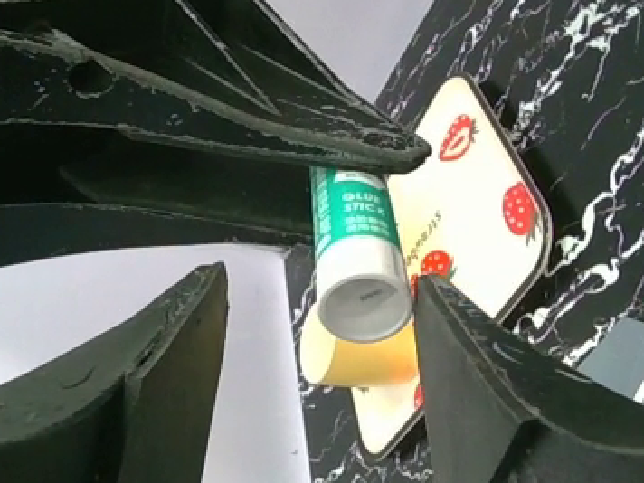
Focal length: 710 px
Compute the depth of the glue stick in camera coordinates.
Approximately 140 millimetres.

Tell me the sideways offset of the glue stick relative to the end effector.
Right: 9 millimetres.

